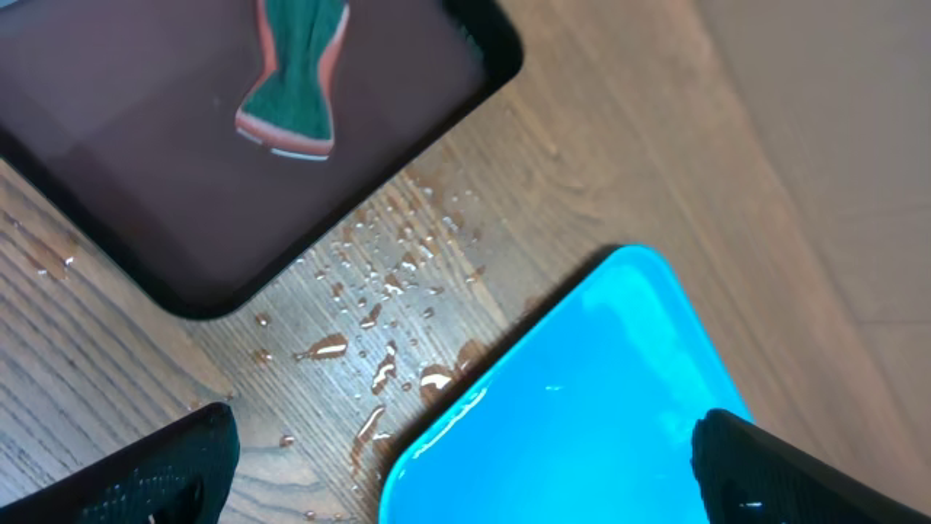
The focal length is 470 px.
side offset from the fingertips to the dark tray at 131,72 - 176 millimeters to the left.
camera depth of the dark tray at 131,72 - 246 millimeters.
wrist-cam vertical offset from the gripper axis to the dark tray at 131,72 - 54 millimeters up.
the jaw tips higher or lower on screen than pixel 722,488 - Higher.
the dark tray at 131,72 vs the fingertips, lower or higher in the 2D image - Higher.
